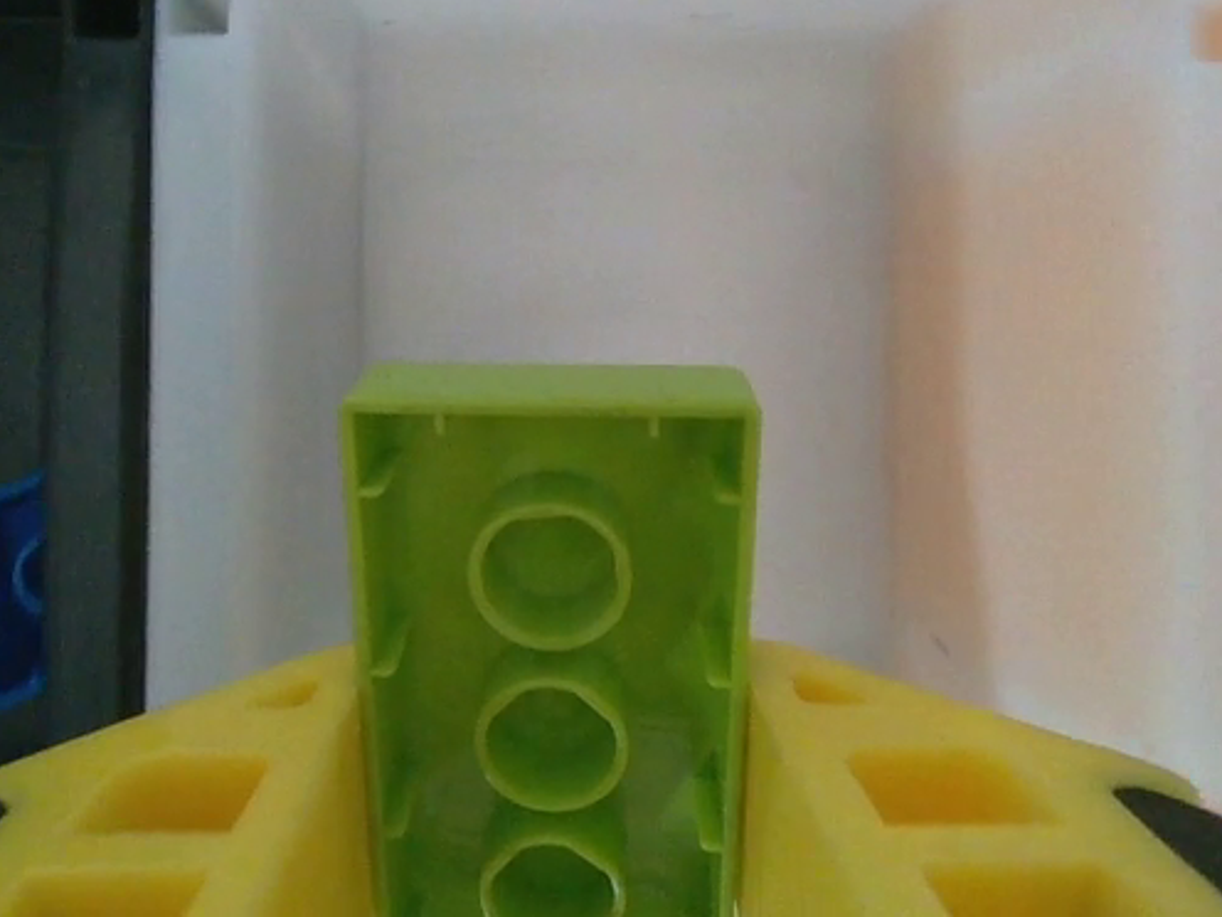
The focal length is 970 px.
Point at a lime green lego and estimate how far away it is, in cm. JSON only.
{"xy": [550, 516], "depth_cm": 7.4}
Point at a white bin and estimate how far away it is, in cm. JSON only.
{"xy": [760, 52], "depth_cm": 18.2}
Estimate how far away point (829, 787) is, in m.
0.064
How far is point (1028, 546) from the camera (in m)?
0.138
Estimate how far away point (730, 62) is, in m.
0.182
